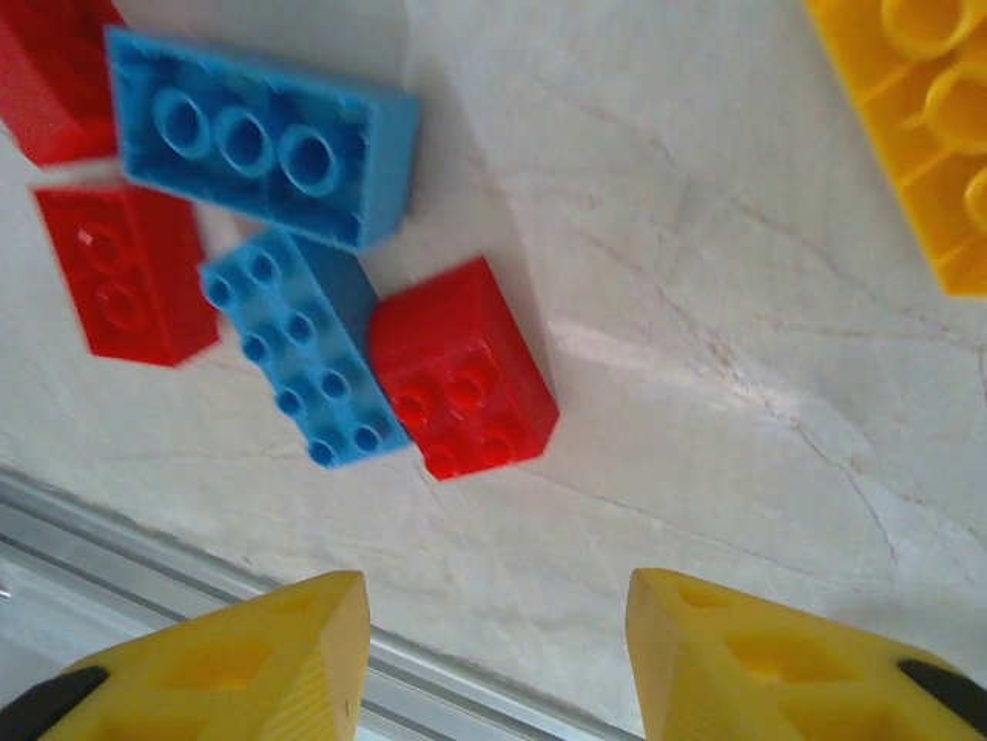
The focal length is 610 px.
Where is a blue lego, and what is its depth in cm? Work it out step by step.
Pixel: (301, 348)
Edge pixels: (256, 235), (389, 451)
Size in the image = √((389 - 256)² + (451 - 235)²) = 254 px
Physical size ≈ 6.2 cm
Depth = focal length · physical size / size in the image = 610 · 6.2 / 254 = 14.9 cm
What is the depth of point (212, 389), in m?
0.20
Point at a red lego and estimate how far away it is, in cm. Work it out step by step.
Pixel: (464, 369)
Edge pixels: (415, 286), (504, 466)
Size in the image = √((504 - 415)² + (466 - 286)²) = 201 px
Physical size ≈ 4.9 cm
Depth = focal length · physical size / size in the image = 610 · 4.9 / 201 = 14.9 cm
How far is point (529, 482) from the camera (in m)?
0.17
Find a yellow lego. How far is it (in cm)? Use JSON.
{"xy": [926, 139], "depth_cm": 9.8}
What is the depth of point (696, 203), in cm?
12.6
